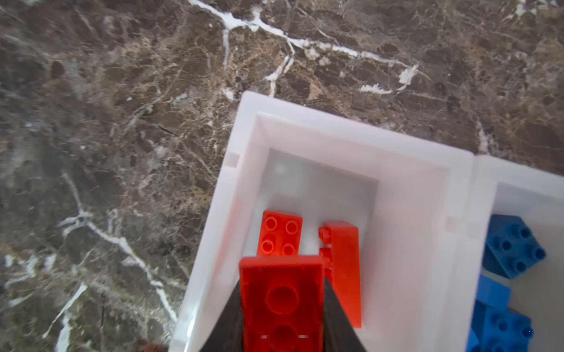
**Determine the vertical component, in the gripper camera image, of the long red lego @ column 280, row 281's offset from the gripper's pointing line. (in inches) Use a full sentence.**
In the eye-in-hand camera, the up/down gap between the gripper's aim and the long red lego @ column 280, row 281 is 0.9 inches up.

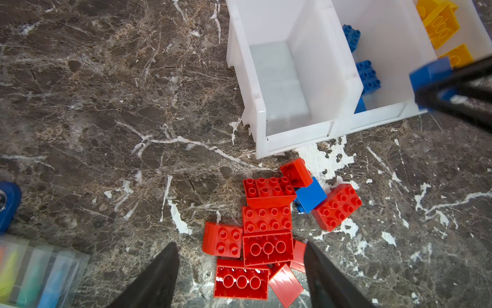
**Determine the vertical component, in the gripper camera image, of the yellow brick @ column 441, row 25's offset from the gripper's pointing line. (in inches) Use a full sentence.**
In the eye-in-hand camera, the up/down gap between the gripper's aim and the yellow brick @ column 441, row 25 is 5.2 inches up.

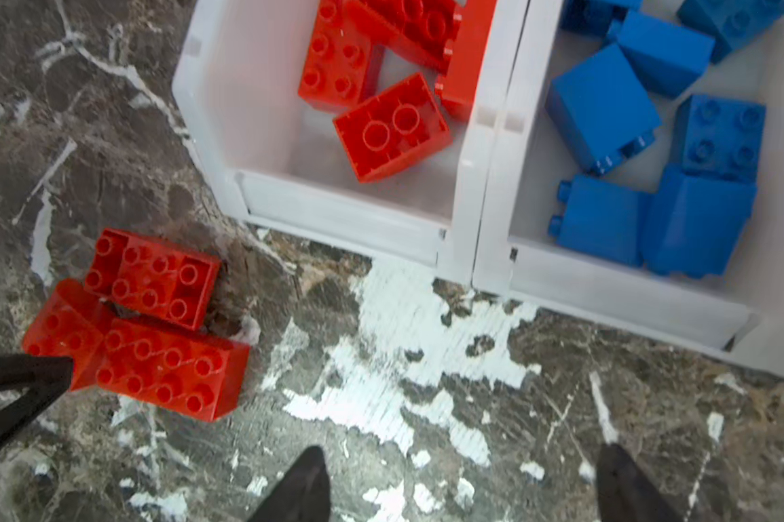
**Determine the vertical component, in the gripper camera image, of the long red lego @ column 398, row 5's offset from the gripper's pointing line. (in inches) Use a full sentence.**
In the eye-in-hand camera, the up/down gap between the gripper's aim and the long red lego @ column 398, row 5 is 2.9 inches up.

